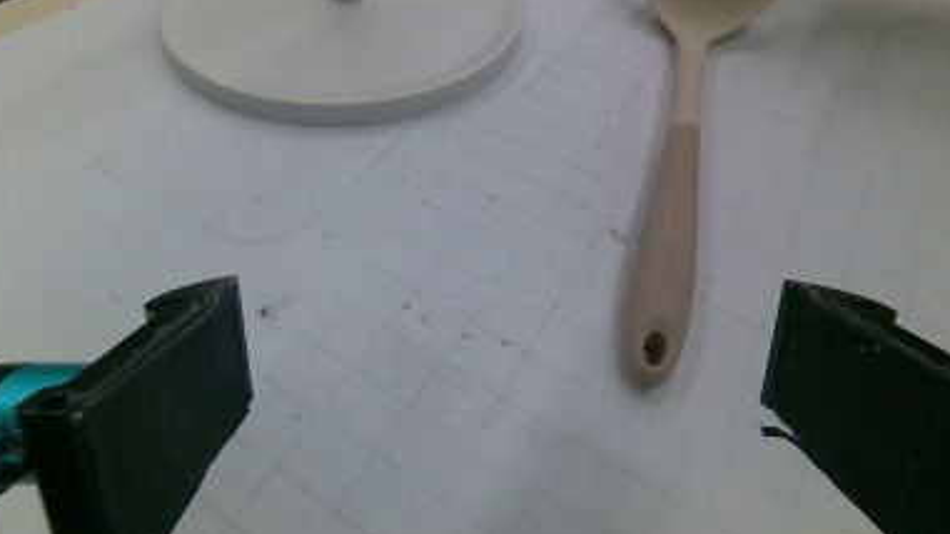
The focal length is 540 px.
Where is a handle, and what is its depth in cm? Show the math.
Position in the image: (666, 255)
Endpoints: (638, 251), (695, 257)
Span in the image = sqrt((695 - 638)^2 + (257 - 251)^2) = 57 px
True span ≈ 2.1 cm
Distance from the camera = focal length * true span / span in the image = 540 * 2.1 / 57 = 19.9 cm
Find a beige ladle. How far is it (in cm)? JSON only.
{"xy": [706, 1], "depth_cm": 32.0}
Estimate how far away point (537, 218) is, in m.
0.234
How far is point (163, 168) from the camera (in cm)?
24.2
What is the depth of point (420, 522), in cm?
16.0
